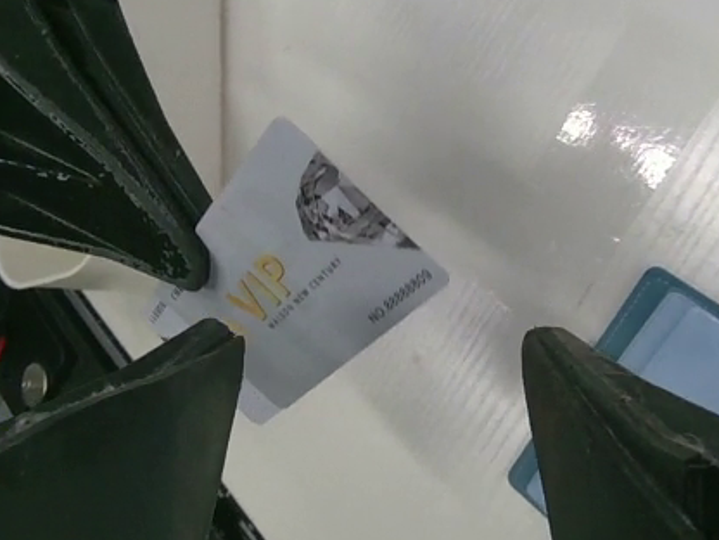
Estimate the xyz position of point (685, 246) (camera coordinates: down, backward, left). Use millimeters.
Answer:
(-9, -244, -120)

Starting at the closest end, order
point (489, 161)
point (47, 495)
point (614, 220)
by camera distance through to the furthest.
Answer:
1. point (47, 495)
2. point (614, 220)
3. point (489, 161)

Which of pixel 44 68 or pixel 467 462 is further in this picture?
pixel 467 462

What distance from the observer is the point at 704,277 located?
23.9 cm

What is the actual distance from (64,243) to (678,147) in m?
0.213

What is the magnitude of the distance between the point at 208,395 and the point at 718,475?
0.085 meters

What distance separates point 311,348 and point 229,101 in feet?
0.835

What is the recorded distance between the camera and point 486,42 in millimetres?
303

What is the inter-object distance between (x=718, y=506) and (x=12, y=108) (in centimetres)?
17.8

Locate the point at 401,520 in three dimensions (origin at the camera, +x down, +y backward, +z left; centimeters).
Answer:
(10.9, -30.0, -1.9)

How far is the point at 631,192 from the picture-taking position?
0.845 ft

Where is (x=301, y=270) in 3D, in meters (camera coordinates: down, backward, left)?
(0.000, -0.173, 0.014)

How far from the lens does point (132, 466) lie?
8.8 centimetres

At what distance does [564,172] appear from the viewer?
0.275m

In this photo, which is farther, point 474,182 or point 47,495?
point 474,182

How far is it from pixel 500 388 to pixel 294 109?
18.6cm

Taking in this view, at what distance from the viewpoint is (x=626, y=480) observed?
83mm

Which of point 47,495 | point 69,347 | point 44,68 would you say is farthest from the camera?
point 69,347

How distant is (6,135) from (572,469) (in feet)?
0.527

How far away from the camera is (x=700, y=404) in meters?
0.227

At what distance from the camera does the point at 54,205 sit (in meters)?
0.189

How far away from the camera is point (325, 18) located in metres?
0.362

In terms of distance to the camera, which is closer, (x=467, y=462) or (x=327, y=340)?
(x=327, y=340)
